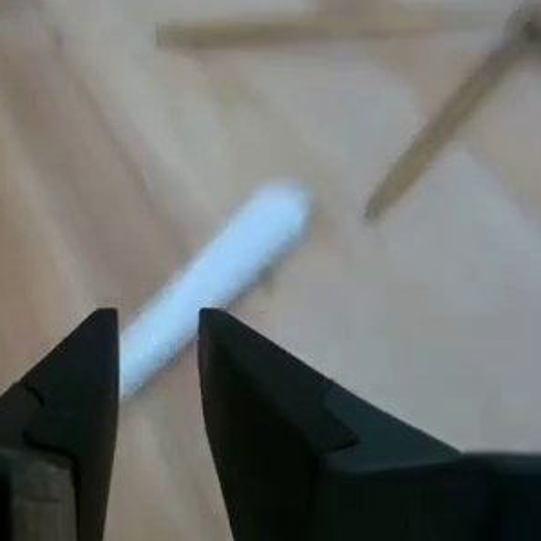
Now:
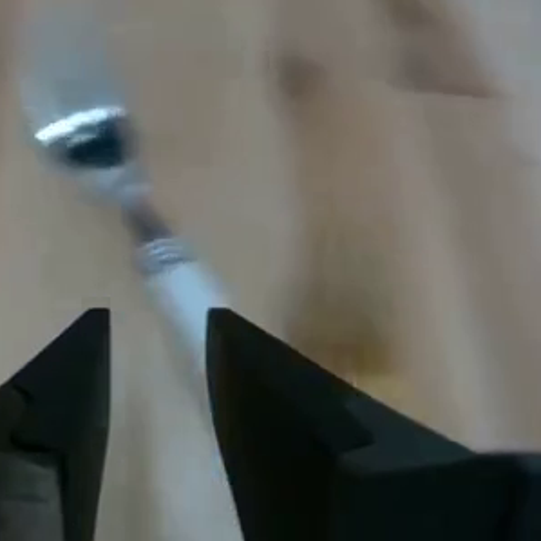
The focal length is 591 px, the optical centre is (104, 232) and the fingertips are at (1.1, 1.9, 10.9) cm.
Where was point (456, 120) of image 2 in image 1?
[8, 33]
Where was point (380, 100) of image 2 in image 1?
out of view
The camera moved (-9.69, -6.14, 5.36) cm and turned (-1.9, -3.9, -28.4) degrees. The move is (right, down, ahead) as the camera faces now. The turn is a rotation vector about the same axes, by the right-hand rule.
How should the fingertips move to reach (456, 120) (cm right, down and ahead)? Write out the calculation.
Match in image 1: (8, 33)
Lens distortion: small
Without the rotation = (8, 33) rotated by (1.9, 3.9, 28.4) degrees = (158, 0)
Disparity in x = 158 - 456 = -298 px
Pixels from centre = 158 - 104 = 54 px
Depth = (focal length * move right - pixels from centre * move ahead) / disparity = (591 * (-9.69) - 54 * 5.36) / (-298) = (-5726.79 - 289.44) / (-298) = -6016.23 / (-298) = 20.2 cm
Right of the camera: about 12.2 cm
Down from the camera: about -3.9 cm
From the fingertips = (right, down, depth) - fingertips = (12.2, -3.9, 20.2) - (1.1, 1.9, 10.9) = (11.1, -5.8, 9.3) cm
Would closing now pinch that exact spot? no
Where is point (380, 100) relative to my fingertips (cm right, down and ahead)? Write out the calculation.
Match in image 1: out of view, so can't triangulate
Depth: about 20.0 cm
Right of the camera = (x - centre x) * depth / focal length = (380 - 104) * 20.0 / 591 = 9.3 cm
Down from the camera = (y - centre y) * depth / focal length = (100 - 232) * 20.0 / 591 = -4.5 cm
From the fingertips = (right, down, depth) - fingertips = (9.3, -4.5, 20.0) - (1.1, 1.9, 10.9) = (8.2, -6.4, 9.1) cm
Would closing now pinch that exact spot? no
